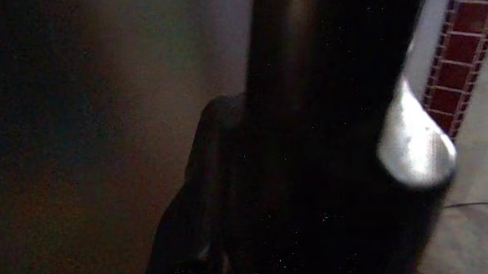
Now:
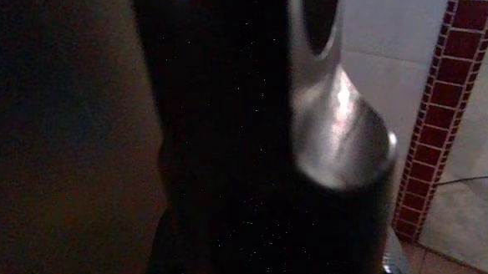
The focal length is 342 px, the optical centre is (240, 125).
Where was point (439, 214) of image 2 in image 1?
[432, 238]
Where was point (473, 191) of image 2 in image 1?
[467, 217]
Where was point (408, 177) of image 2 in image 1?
hidden
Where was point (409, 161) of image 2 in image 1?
hidden
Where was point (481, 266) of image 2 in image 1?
out of view
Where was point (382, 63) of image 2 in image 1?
hidden
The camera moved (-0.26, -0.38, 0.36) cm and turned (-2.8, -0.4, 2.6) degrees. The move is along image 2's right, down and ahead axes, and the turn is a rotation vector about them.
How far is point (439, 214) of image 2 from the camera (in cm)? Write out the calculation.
Match in image 1: (432, 238)
Lens distortion: small
With the camera's turn undone = (432, 238) rotated by (2.8, 0.4, -2.6) degrees = (437, 211)
Shift in y = 211 - 214 = -3 px, too small to triangulate
Depth by eye ~ 93.1 cm
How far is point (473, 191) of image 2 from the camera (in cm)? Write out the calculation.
Match in image 1: (467, 217)
Lens distortion: small
With the camera's turn undone = (467, 217) rotated by (2.8, 0.4, -2.6) degrees = (471, 189)
Shift in x = 471 - 473 = -2 px, too small to triangulate
Depth by eye ~ 97.3 cm
